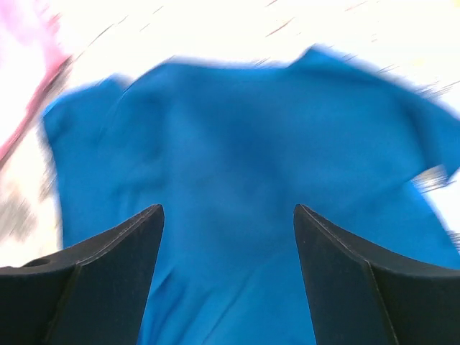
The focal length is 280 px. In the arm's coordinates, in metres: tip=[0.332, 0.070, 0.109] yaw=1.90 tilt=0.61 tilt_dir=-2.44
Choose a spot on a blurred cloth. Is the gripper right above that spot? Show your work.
Blurred cloth: at (251, 165)
Where the gripper would land: (256, 166)
Error right in the image ≈ -0.005 m
Error up in the image ≈ 0.000 m
Image right, in the arm's axes = (cos(yaw), sin(yaw)) = (cos(1.90), sin(1.90)) = (-0.323, 0.946)
Image up, in the arm's axes = (-sin(yaw), cos(yaw)) = (-0.946, -0.323)
Move = error right · image right + error up · image up = -0.005 · (-0.323, 0.946) + 0.000 · (-0.946, -0.323) = (0.002, -0.005) m
Goal = tip + move = (0.332, 0.070) + (0.002, -0.005) = (0.334, 0.065) m
Length of the move = √(0.002² + (-0.005)²) = 0.005 m
Lined up (within 0.02 m)? 0.005 < 0.02, so yes
